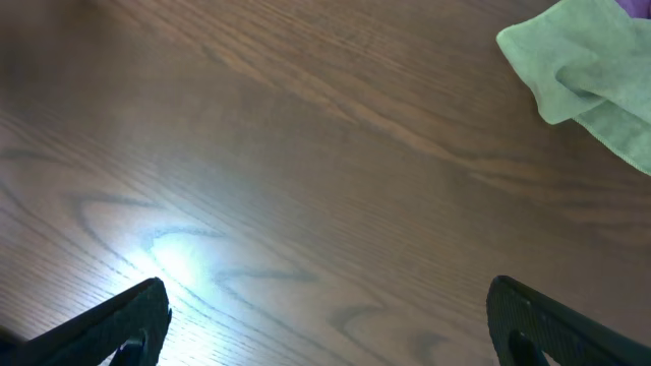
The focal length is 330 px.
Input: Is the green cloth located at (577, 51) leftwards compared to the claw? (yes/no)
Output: No.
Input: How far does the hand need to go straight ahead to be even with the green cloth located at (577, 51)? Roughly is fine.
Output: 32 centimetres.
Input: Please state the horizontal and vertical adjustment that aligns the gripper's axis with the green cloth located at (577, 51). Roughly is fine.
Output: 28 centimetres to the right, 5 centimetres up.
